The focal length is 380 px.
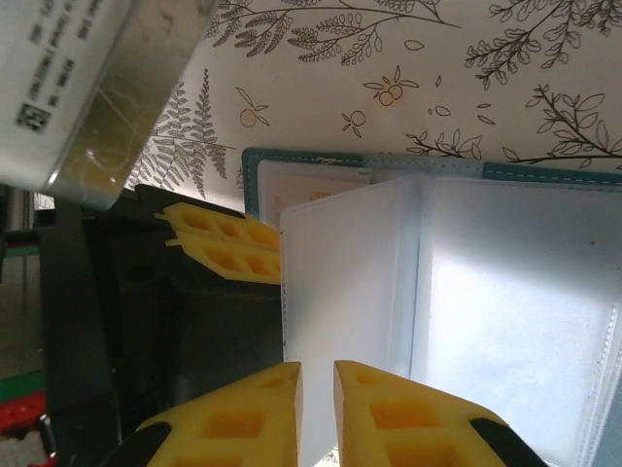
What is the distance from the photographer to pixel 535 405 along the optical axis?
13.8cm

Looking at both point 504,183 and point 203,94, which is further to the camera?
point 203,94

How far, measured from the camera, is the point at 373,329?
13.0cm

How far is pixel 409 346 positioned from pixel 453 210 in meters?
0.059

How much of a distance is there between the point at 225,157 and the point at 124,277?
108mm

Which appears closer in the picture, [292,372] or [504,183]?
[292,372]

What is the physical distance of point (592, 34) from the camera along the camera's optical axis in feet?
0.334

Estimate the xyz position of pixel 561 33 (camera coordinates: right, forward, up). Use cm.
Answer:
(6.9, 10.5, 5.6)

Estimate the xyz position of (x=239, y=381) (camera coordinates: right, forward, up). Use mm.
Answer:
(-16, 79, -31)

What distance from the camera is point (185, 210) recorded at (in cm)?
11.7

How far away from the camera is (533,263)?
124mm

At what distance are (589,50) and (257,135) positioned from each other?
12.0cm

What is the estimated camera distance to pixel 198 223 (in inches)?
4.73

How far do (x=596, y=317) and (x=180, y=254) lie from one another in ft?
0.423

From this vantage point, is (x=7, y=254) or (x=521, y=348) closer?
(x=7, y=254)

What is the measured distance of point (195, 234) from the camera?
10.6 centimetres

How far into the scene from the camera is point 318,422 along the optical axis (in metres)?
0.112

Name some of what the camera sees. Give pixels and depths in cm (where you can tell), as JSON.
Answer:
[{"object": "holder", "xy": [525, 173], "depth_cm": 11.9}, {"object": "pale labelled block", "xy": [68, 88], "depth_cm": 5.3}, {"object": "clear sleeve page", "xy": [339, 282]}]
